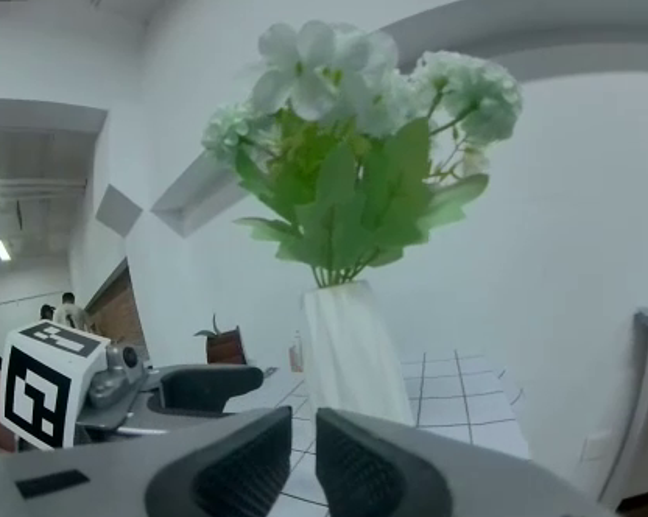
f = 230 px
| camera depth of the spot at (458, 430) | 8.8 in |
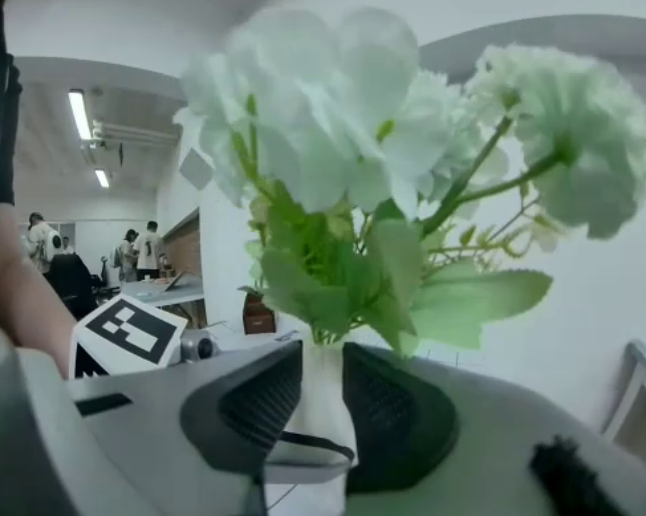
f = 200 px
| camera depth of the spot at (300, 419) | 10.9 in |
